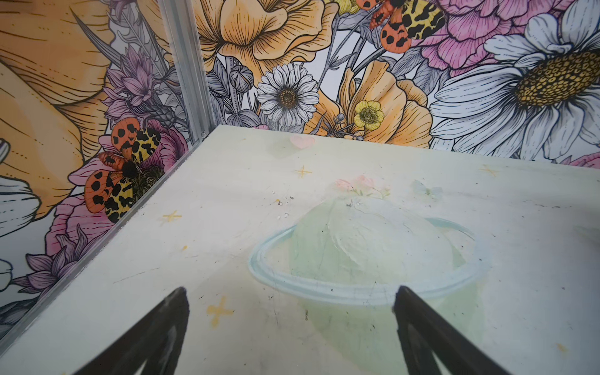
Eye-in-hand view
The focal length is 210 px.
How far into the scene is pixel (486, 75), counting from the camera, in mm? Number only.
347
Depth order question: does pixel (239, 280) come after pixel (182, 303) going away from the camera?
yes
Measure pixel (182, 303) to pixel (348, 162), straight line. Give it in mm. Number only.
318
